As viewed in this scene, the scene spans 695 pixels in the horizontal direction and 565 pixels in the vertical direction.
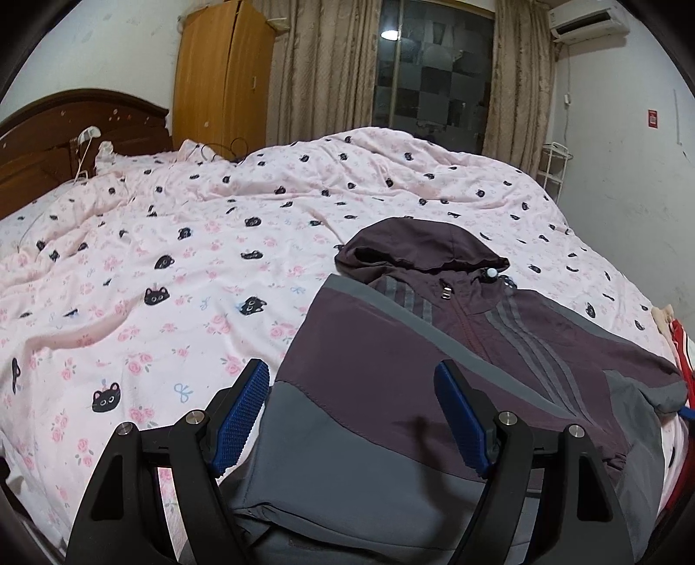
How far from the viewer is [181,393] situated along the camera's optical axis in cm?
15.1

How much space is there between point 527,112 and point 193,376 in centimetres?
246.6

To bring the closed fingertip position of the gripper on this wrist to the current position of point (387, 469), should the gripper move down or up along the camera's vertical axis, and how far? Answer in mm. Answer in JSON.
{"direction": "down", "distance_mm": 50}

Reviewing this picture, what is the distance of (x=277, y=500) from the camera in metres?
0.093

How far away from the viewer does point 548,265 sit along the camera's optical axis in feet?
1.438

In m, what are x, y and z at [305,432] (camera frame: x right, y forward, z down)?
(-0.022, 0.121, 0.070)

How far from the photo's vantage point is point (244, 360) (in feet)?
0.624

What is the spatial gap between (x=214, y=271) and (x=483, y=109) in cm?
230.7

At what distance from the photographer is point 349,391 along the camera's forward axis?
0.483ft

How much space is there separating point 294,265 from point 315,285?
0.197ft

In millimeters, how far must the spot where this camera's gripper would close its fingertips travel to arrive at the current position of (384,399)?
36

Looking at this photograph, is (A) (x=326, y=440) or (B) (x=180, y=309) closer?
(A) (x=326, y=440)

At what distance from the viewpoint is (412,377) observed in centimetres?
15.9

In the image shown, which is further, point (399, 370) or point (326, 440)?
point (399, 370)

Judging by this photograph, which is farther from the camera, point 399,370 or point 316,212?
point 316,212

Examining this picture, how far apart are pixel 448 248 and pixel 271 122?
6.702 feet

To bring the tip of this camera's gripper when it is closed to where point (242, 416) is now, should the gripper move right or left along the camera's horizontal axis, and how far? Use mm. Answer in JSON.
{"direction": "left", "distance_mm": 36}

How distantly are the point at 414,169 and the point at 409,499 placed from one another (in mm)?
848

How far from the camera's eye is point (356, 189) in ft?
2.443

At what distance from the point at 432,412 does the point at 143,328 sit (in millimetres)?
260

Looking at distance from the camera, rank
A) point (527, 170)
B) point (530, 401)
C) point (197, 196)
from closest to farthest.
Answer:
point (530, 401)
point (197, 196)
point (527, 170)

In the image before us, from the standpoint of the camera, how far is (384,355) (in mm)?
171

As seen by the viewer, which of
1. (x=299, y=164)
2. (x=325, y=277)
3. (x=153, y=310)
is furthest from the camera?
(x=299, y=164)

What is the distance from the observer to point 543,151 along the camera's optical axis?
1.460 meters

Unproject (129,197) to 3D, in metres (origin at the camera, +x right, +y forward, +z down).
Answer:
(-0.704, 0.602, -0.312)

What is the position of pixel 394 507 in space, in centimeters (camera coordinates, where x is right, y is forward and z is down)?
(2.1, 9.2, 9.7)

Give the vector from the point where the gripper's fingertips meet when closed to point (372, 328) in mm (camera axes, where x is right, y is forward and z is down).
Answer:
(18, 59, -11)
